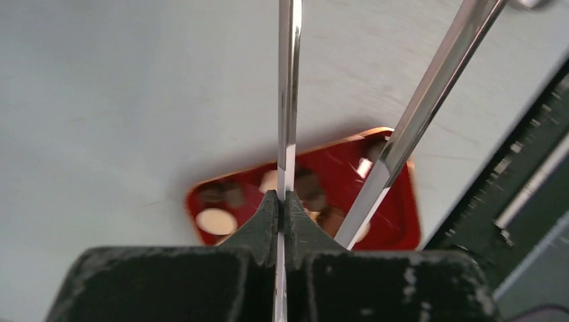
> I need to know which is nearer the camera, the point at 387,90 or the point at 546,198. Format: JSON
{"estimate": "point at 387,90"}
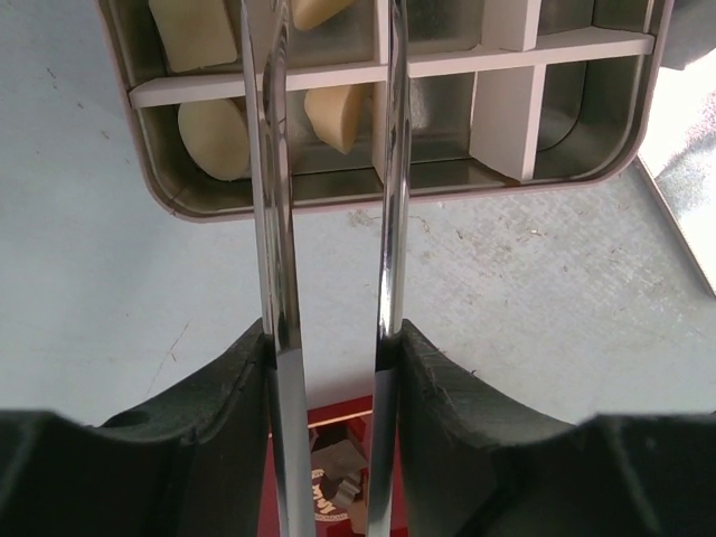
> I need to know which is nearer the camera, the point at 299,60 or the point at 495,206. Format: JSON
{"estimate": "point at 299,60"}
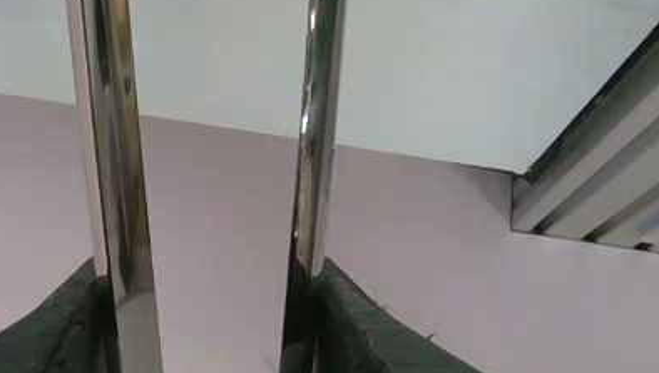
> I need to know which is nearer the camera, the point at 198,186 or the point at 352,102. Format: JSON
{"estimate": "point at 352,102"}
